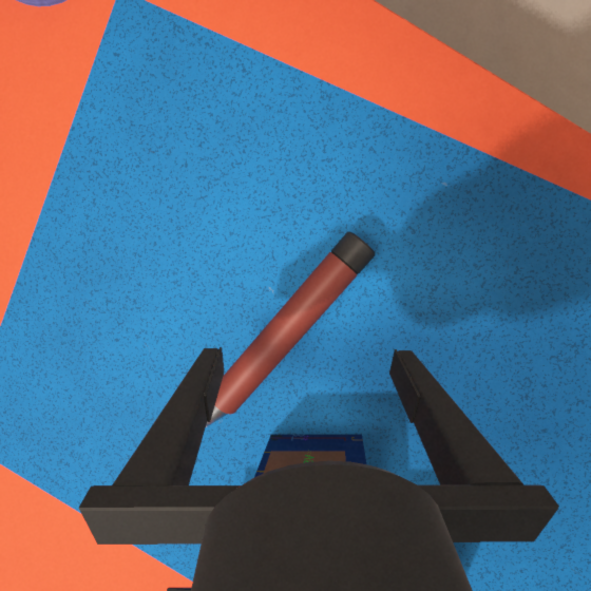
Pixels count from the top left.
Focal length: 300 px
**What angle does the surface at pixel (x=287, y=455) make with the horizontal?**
90 deg

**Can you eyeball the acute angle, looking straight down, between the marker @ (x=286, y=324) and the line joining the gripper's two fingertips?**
50 deg

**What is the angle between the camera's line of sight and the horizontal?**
81 deg

